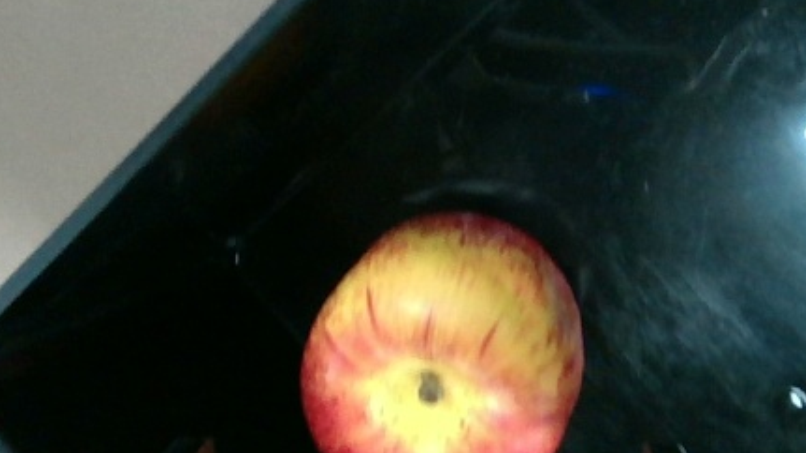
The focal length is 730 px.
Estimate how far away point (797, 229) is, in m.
0.210
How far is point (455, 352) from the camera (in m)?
0.157
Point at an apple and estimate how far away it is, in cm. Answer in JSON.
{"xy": [444, 349], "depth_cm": 15.7}
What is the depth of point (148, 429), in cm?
17.5
